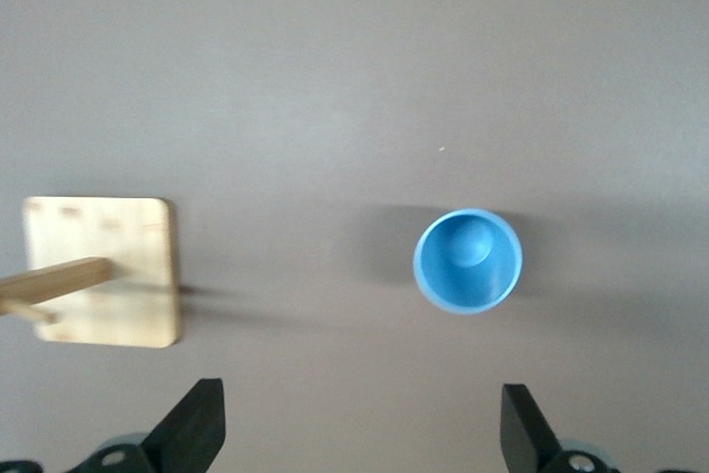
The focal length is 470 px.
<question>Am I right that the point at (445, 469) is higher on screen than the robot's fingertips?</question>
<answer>no</answer>
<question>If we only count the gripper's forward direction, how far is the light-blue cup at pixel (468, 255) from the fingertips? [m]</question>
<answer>0.293</answer>
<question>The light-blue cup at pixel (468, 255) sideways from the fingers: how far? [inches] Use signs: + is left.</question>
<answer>-3.3</answer>
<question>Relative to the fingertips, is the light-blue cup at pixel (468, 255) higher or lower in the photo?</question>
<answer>higher</answer>
